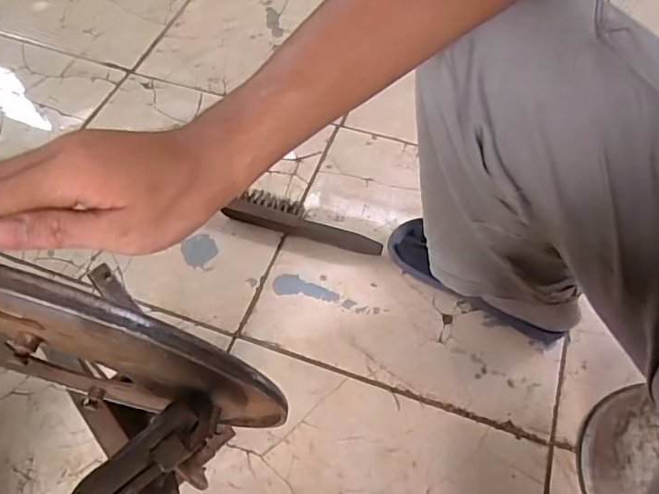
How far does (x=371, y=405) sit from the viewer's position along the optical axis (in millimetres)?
634

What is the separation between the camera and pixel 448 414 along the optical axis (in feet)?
2.063

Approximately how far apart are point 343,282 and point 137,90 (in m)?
0.536

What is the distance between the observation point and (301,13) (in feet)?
3.488

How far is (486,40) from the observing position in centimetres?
32.0

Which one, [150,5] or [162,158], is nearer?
[162,158]

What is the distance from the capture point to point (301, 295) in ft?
2.357

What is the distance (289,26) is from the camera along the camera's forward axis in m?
1.033

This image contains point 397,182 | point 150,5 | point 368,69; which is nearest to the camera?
point 368,69

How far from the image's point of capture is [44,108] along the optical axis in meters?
0.903

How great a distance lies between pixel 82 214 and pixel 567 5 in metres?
0.297

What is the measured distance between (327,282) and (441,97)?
15.61 inches

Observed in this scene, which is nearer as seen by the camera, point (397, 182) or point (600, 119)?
point (600, 119)

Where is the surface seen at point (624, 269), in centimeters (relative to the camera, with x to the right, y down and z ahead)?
(22.2, 1.7, 39.3)

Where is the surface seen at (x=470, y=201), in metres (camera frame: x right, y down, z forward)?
(0.122, -0.039, 0.451)

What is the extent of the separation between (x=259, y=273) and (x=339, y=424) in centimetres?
23.5

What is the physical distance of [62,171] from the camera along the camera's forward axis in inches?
9.30

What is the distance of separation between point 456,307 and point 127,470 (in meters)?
0.508

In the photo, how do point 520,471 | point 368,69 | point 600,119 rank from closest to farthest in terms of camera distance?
1. point 368,69
2. point 600,119
3. point 520,471

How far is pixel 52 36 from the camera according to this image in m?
0.999

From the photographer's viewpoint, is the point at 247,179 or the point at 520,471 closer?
the point at 247,179

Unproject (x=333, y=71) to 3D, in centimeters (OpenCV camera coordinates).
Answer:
(0.2, -9.5, 28.3)

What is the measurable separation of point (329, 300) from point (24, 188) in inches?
20.13
